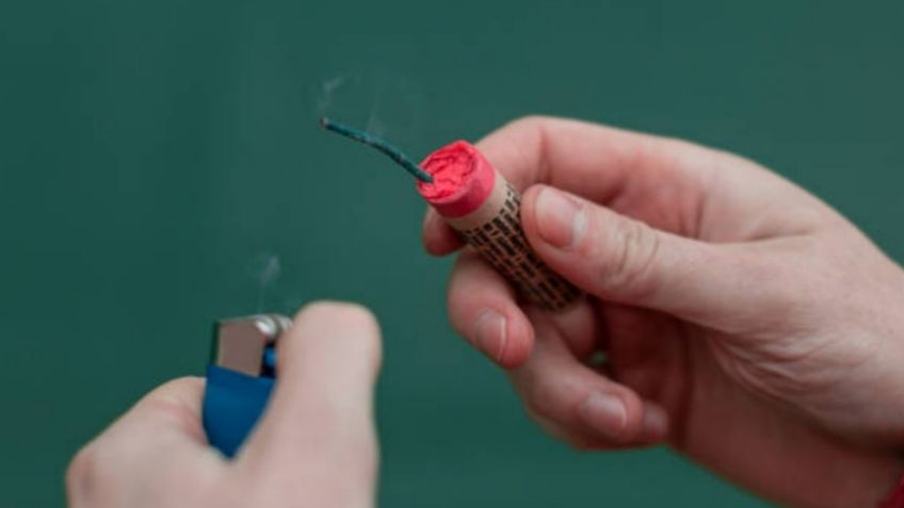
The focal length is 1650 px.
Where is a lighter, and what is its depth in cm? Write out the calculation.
Location: (240, 377)
Endpoints: (220, 449), (258, 314)
Size in the image = √((258 − 220)² + (449 − 314)²) = 140 px
True size ≈ 3.4 cm
Depth = focal length × true size / size in the image = 1650 × 3.4 / 140 = 40.1 cm
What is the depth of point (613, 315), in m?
0.574
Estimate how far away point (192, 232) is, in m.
0.571
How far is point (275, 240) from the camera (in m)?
0.582
